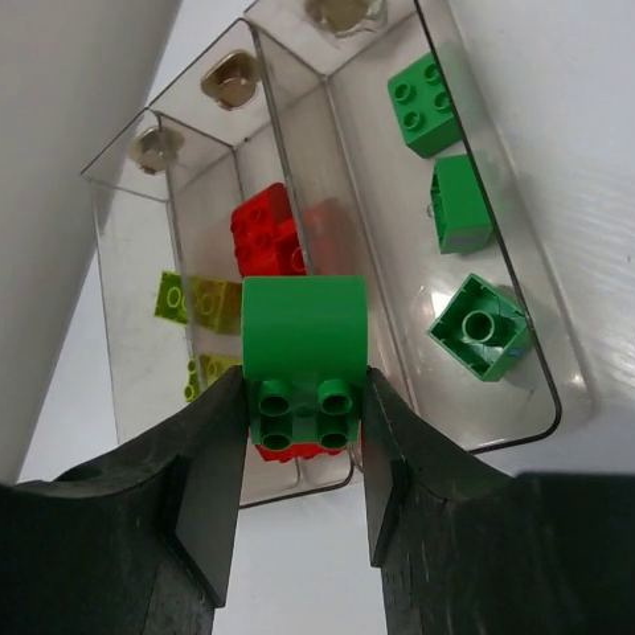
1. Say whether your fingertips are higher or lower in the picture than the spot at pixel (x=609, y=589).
higher
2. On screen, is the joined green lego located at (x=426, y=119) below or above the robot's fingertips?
above
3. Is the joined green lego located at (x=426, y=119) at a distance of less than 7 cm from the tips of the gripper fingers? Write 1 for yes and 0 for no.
0
